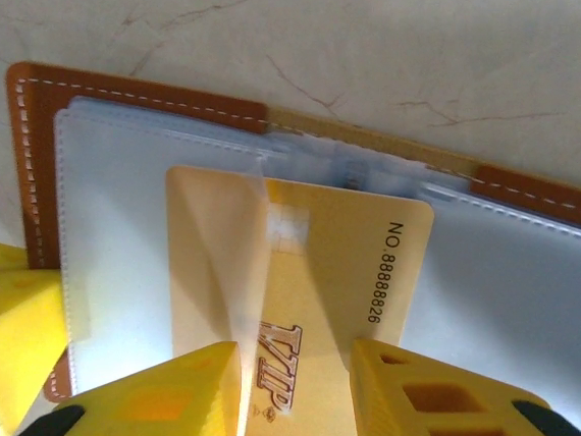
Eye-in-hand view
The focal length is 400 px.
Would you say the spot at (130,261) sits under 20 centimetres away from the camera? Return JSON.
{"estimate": true}
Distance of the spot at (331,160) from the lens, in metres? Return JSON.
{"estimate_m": 0.078}
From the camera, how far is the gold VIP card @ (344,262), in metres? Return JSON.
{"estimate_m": 0.083}
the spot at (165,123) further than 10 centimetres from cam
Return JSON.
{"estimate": false}
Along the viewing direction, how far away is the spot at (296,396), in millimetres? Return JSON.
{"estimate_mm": 101}
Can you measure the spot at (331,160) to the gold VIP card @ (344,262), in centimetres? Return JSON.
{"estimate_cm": 2.1}
